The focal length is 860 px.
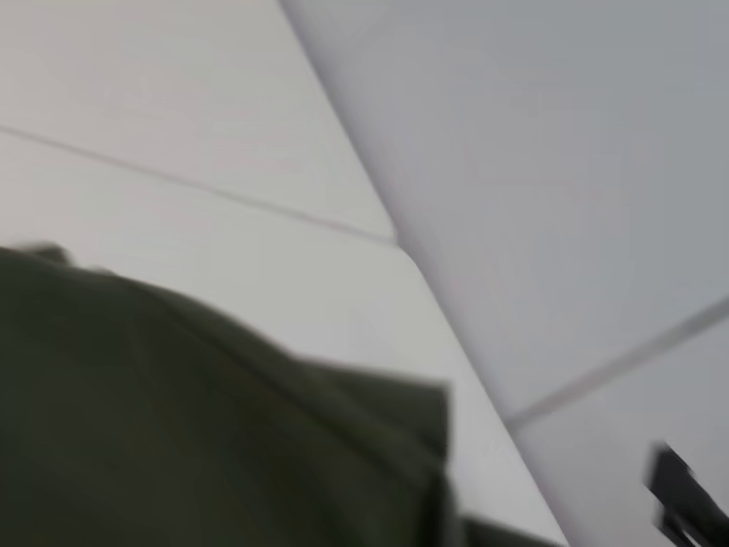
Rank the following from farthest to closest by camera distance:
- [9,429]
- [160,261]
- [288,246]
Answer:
[288,246] → [160,261] → [9,429]

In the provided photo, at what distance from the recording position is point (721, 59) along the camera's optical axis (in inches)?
24.01

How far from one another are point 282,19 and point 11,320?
547mm

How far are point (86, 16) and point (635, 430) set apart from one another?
462 mm

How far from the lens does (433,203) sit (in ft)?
2.349

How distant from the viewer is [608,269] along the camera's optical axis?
646mm

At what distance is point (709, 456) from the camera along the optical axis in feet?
1.996

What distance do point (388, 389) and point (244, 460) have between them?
0.178m

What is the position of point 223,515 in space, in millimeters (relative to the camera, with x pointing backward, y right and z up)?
(-317, -51, -88)

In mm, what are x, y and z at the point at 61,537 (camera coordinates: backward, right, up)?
(-261, -90, -78)

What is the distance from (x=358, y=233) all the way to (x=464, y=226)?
0.103 metres

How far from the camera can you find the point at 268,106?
63.7 centimetres

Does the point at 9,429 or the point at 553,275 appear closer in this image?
the point at 9,429

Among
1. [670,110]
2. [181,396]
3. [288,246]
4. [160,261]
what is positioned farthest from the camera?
[670,110]

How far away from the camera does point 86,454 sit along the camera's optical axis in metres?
0.284

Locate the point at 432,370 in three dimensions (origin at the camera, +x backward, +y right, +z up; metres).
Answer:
(-0.612, 0.048, -0.069)

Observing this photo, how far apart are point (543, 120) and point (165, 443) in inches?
17.86

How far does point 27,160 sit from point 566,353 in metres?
0.431

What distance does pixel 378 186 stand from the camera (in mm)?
738

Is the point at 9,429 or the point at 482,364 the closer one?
the point at 9,429

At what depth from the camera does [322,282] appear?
0.541m

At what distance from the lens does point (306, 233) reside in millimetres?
566

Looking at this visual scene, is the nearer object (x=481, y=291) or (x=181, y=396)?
(x=181, y=396)
